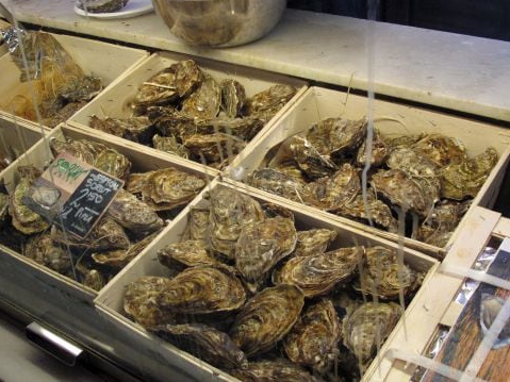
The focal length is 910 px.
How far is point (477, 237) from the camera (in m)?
1.19
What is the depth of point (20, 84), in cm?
181.2
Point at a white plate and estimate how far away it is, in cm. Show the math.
Position in the image: (128, 11)
Edge pixels: (75, 6), (150, 0)
Apparent size = √((150 − 75)² + (6 − 0)²) = 75 px
True size ≈ 15.3 cm
Distance from the camera = focal length × true size ÷ apparent size = 910 × 15.3 ÷ 75 = 185.6 cm
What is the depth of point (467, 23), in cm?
233.7
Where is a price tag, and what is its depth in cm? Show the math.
Position in the image: (72, 194)
Edge pixels: (22, 198), (115, 194)
Apparent size = √((115 − 22)² + (198 − 194)²) = 93 px
True size ≈ 14.0 cm
Distance from the camera = focal length × true size ÷ apparent size = 910 × 14.0 ÷ 93 = 137.0 cm
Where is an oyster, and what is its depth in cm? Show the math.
Position in the image: (203, 344)
Edge pixels: (154, 327), (247, 362)
Apparent size = √((247 − 154)² + (362 − 327)²) = 99 px
True size ≈ 12.5 cm
Distance from the camera = focal length × true size ÷ apparent size = 910 × 12.5 ÷ 99 = 114.9 cm
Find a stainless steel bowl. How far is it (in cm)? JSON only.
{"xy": [223, 5], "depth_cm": 150.5}
